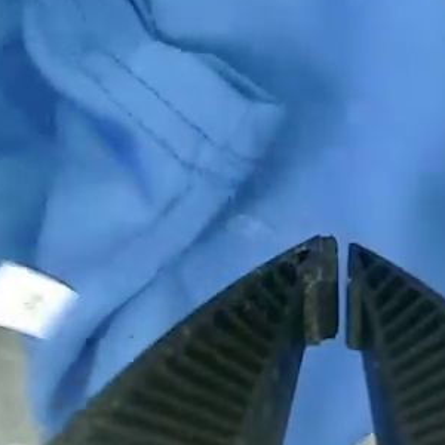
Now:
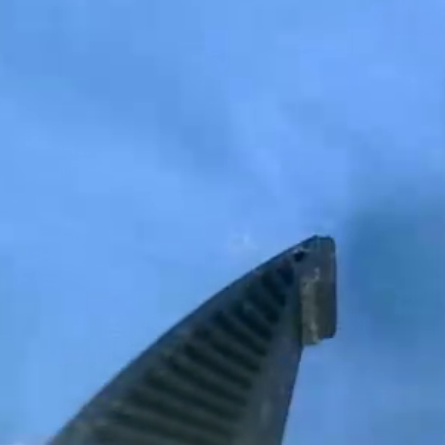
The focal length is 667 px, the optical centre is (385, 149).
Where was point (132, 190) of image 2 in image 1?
out of view
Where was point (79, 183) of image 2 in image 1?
out of view
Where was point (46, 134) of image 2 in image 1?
out of view
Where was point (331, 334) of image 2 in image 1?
on the gripper
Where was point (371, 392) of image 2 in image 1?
out of view
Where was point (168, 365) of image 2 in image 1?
on the gripper
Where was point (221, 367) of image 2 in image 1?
on the gripper
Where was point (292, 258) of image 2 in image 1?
on the gripper
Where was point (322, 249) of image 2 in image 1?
on the gripper
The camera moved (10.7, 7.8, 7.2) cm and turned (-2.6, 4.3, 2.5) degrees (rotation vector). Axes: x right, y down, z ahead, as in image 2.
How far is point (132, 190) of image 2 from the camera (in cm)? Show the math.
In image 1: out of view, so can't triangulate
Depth ≈ 15.5 cm
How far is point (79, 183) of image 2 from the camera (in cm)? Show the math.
In image 1: out of view, so can't triangulate
Depth ≈ 15.3 cm
